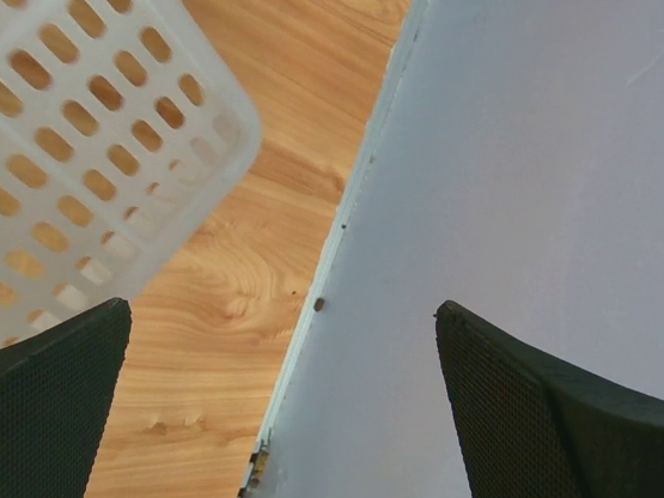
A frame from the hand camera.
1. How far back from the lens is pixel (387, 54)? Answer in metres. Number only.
0.33
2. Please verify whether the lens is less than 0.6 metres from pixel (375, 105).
yes
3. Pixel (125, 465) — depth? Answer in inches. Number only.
11
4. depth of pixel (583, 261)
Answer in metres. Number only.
0.30
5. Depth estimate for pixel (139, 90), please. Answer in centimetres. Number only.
23
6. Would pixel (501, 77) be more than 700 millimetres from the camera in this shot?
no
